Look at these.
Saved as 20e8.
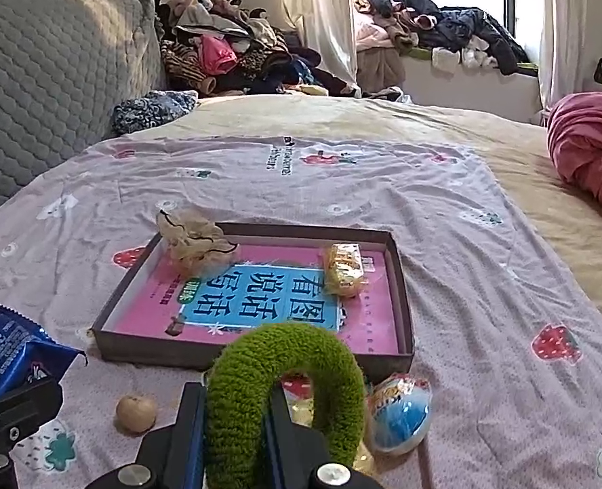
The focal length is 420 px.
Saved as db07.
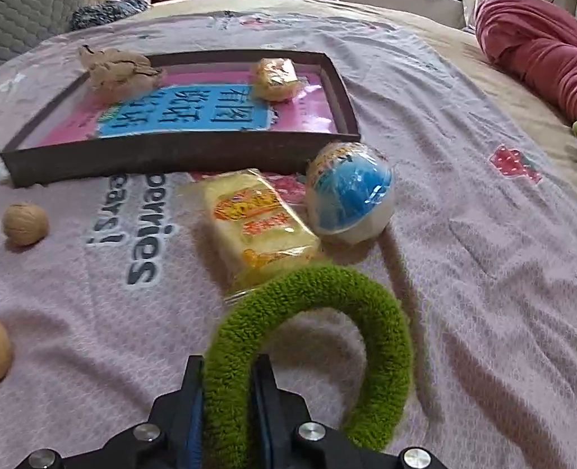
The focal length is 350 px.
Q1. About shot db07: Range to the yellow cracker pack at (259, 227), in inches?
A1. about 6.1 inches

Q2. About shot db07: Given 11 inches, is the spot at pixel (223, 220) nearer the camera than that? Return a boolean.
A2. true

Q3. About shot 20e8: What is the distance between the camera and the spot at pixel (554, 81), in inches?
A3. about 91.9 inches

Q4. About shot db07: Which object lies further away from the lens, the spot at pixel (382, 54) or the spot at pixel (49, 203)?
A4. the spot at pixel (382, 54)

